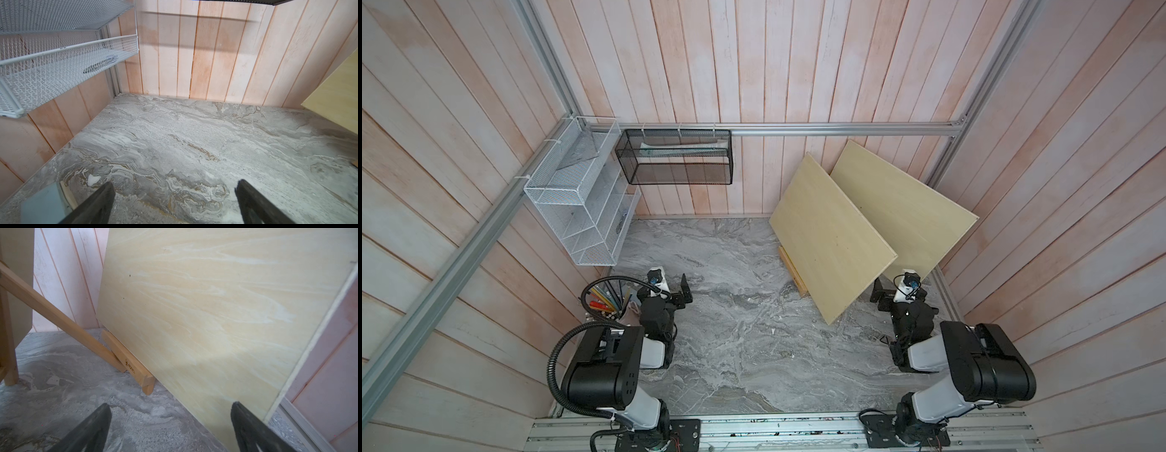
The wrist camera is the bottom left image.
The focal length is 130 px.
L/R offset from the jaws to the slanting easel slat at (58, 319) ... Left 172mm
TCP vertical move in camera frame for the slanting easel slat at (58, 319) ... Up
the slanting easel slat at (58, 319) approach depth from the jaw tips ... 116mm
